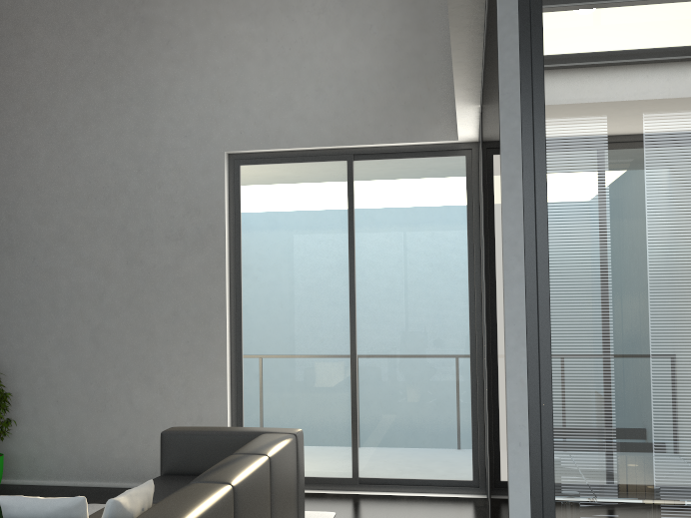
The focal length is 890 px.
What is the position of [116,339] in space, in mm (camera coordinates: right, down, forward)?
(-1876, 662, 7150)

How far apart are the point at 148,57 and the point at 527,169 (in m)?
5.55

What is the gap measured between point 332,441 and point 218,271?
5.32ft

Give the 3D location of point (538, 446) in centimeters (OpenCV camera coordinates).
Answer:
(48, 47, 223)

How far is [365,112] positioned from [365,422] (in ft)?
7.98

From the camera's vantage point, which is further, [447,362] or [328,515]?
[447,362]

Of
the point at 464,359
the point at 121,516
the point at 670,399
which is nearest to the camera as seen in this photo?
the point at 670,399

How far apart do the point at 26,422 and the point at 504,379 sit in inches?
225

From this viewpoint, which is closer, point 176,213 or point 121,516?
point 121,516

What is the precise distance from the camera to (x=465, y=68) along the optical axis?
184 inches

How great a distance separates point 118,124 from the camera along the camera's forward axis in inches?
284

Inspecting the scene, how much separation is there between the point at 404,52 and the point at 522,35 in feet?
15.6

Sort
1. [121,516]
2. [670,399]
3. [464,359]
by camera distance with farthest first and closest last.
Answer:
[464,359]
[121,516]
[670,399]

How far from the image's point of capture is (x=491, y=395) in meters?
4.33

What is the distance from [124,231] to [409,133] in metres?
2.44

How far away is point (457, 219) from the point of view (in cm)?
694

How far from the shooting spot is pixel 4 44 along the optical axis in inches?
291

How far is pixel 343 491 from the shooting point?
22.7 ft

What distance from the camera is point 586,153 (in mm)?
2251

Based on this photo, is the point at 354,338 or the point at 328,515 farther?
the point at 354,338

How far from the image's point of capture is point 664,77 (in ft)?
7.32

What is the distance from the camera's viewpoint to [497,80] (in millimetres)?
2564

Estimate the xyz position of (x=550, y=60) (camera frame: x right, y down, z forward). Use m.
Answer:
(0.52, -0.50, 2.27)
